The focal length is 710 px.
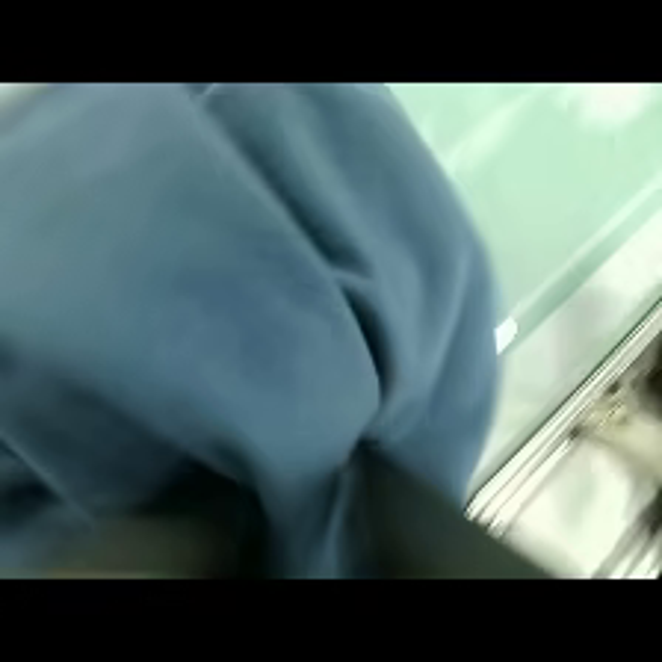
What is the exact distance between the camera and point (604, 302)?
1.586 ft

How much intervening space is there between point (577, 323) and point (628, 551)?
16.5 centimetres

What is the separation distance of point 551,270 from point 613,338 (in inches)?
2.93

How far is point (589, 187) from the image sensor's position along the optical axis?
48.1 cm

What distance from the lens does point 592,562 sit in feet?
1.551

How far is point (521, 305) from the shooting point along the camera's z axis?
440 millimetres

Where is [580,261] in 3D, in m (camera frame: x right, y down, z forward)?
(0.181, -0.054, 0.472)

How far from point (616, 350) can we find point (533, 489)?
0.119 m

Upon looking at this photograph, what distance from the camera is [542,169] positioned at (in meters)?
0.458

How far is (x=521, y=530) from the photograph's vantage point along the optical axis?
437mm

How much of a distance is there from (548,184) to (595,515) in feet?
0.728

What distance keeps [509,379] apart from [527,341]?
0.093 ft

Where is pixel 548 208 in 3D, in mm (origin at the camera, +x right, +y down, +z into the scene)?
(155, -87, 458)

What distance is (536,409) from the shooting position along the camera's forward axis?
1.464 feet

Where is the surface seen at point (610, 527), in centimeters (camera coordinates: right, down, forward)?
(20.5, 12.6, 48.3)

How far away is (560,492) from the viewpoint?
0.455 metres

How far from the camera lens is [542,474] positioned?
0.444 m

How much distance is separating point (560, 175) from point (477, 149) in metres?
0.074
